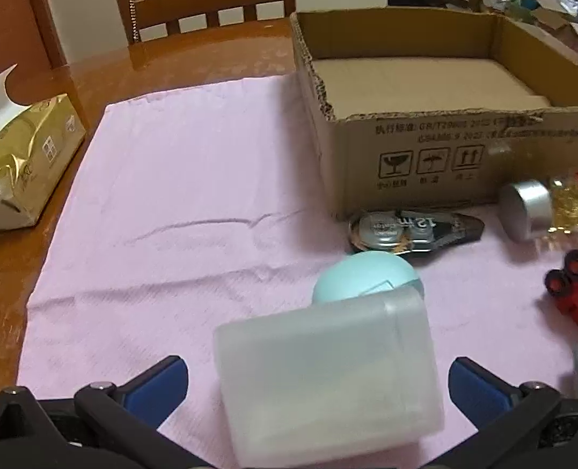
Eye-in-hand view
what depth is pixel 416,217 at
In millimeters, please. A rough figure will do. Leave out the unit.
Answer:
239
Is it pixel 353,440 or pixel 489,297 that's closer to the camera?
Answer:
pixel 353,440
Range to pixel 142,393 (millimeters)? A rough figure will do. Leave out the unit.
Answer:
106
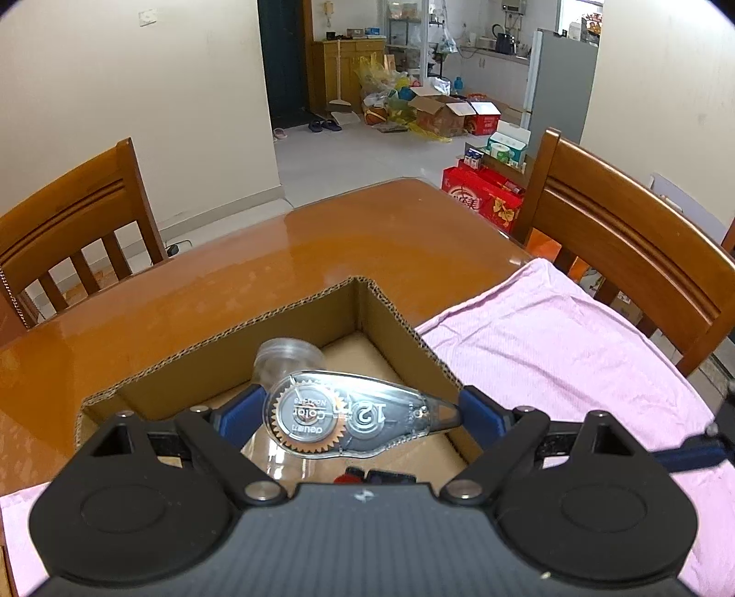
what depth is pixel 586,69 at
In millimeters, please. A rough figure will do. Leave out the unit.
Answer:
1121
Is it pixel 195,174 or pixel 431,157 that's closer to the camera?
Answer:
pixel 195,174
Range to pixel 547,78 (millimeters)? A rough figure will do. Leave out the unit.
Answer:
1384
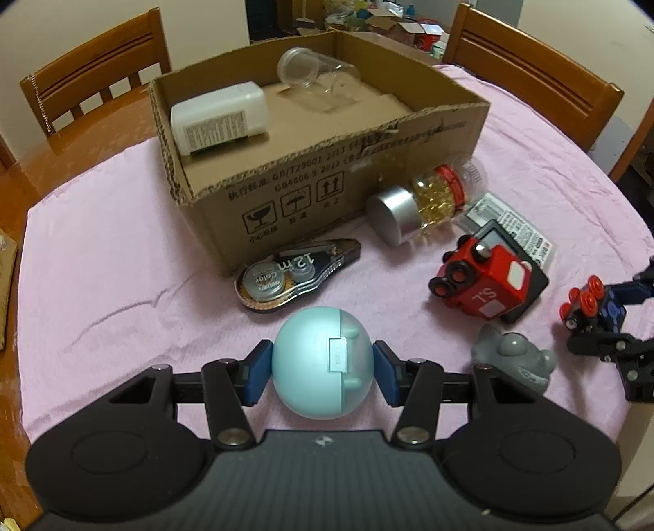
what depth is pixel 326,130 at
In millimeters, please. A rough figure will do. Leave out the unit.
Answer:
262
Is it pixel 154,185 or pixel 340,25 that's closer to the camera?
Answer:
pixel 154,185
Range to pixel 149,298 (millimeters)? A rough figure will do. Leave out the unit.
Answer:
186
